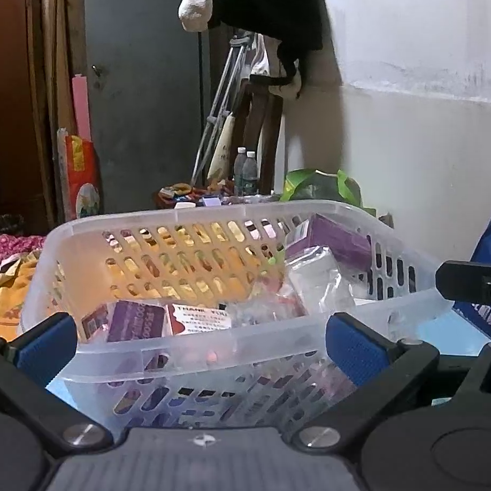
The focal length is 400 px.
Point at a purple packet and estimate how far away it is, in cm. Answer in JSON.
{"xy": [133, 320], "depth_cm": 22.9}
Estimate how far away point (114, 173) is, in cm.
258.3
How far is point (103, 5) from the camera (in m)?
2.178
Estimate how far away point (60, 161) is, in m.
2.315
